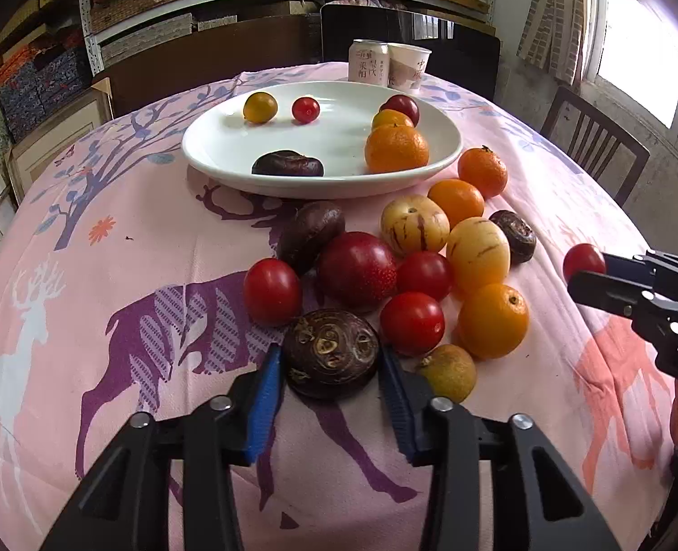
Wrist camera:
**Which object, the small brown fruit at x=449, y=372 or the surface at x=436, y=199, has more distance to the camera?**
surface at x=436, y=199

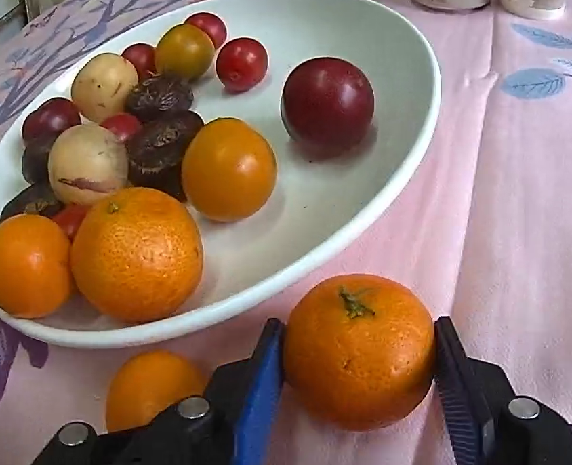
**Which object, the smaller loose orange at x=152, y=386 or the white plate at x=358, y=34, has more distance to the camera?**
white plate

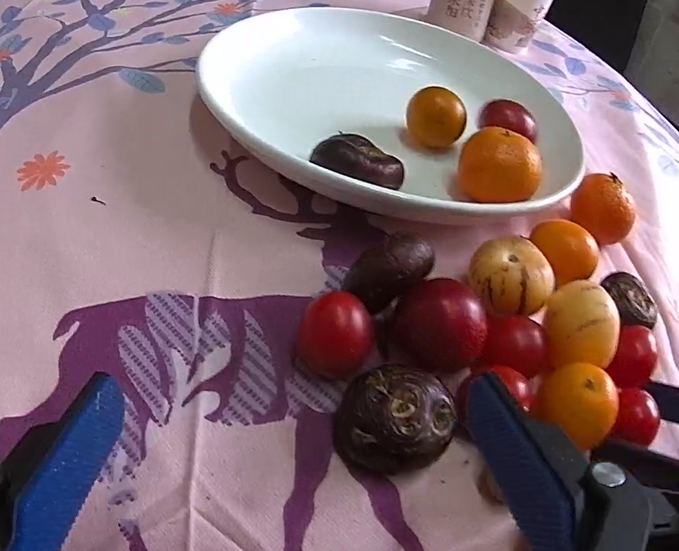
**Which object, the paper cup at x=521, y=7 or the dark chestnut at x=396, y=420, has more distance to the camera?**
paper cup

